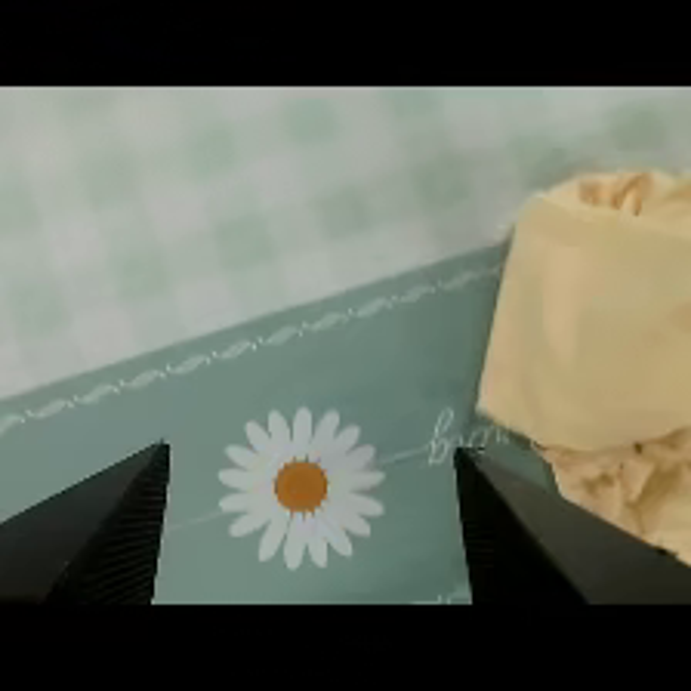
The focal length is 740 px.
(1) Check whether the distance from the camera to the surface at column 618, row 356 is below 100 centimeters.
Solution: yes
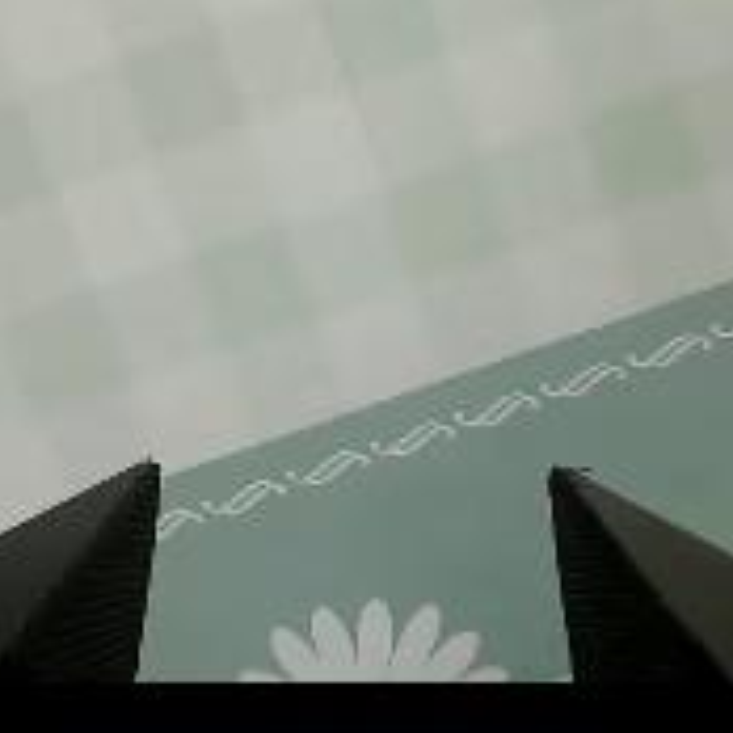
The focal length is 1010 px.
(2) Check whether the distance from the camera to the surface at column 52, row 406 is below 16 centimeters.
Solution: no
